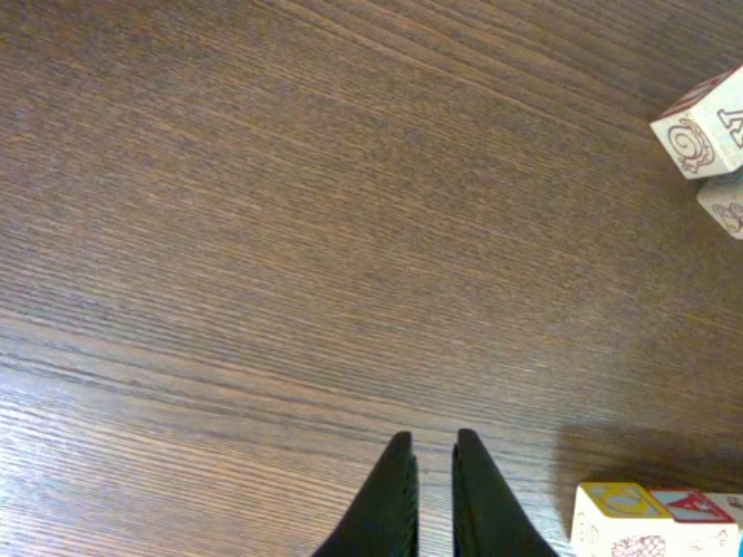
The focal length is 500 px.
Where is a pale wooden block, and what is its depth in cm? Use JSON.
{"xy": [621, 520], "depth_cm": 20.3}
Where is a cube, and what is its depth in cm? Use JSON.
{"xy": [722, 123], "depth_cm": 19.0}
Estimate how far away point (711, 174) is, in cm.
20.4
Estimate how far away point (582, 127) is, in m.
0.215
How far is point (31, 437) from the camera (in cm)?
19.6
